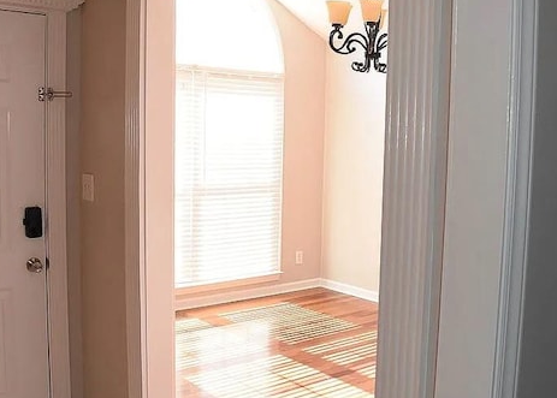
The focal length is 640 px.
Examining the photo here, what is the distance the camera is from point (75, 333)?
3068 mm

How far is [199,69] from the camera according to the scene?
5.25 metres

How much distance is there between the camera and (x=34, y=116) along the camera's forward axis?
9.44 feet

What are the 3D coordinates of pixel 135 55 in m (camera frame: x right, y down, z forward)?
(-0.57, -0.57, 2.53)

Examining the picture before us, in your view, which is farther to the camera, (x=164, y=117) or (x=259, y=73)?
(x=259, y=73)

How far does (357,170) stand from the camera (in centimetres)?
590

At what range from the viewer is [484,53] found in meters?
1.17

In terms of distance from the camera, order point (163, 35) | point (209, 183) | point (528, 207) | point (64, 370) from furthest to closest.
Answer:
point (209, 183)
point (64, 370)
point (163, 35)
point (528, 207)

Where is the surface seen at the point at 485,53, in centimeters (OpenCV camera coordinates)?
(37, -26, 117)

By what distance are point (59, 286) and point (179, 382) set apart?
1.17m

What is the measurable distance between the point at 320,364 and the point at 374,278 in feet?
5.71

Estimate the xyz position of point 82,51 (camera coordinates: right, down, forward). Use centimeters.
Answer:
(-91, -69, 296)

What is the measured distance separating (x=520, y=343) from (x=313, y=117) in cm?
504

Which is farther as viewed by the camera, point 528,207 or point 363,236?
point 363,236

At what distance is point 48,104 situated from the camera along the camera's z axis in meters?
2.90

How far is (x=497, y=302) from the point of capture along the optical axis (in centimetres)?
117

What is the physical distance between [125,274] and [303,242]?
361 cm

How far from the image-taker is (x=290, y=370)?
407cm

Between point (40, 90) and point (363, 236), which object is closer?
point (40, 90)

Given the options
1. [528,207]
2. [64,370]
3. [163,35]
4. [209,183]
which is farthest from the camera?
[209,183]

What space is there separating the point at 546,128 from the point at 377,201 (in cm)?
460

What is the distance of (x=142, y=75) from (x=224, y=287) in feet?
11.0

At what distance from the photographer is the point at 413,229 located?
139 cm
